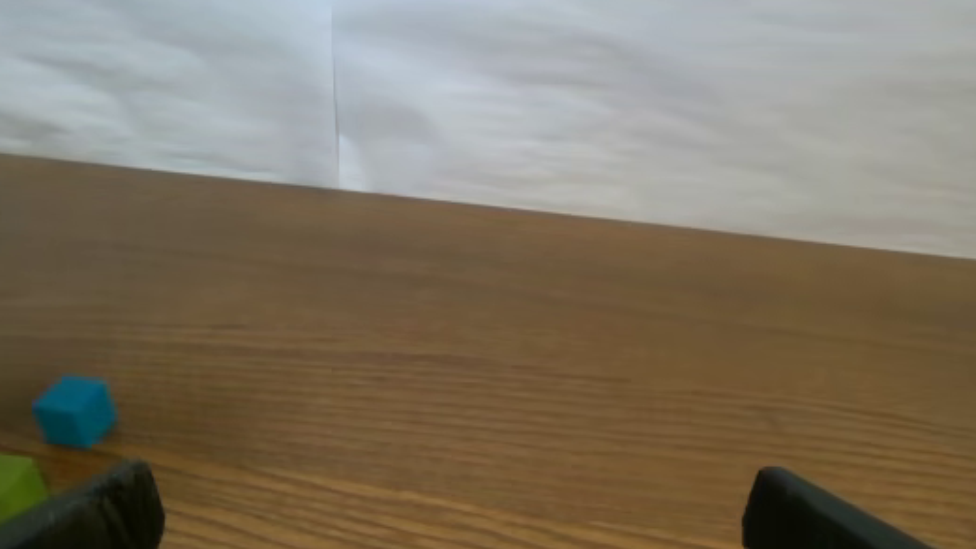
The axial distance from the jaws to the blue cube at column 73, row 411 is 7.1 inches.
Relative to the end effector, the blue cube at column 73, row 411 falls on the left.
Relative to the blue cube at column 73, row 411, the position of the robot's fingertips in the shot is lower.
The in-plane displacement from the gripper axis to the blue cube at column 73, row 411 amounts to 7.9 inches to the left and 5.0 inches down.
